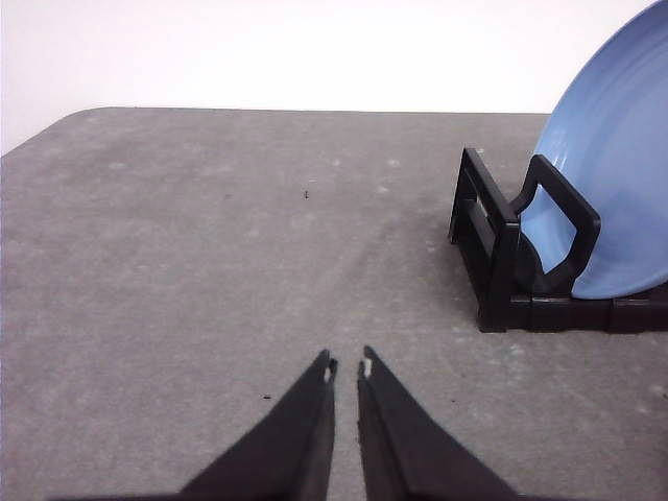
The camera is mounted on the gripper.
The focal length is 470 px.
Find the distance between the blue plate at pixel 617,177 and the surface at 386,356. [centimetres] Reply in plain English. In the real scene, the blue plate at pixel 617,177 and the surface at 386,356 are separated by 20.8 cm, point to point.
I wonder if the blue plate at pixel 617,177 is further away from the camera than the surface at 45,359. yep
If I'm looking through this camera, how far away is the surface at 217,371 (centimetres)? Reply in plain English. The distance between the lens and the surface at 217,371 is 27.4 cm.
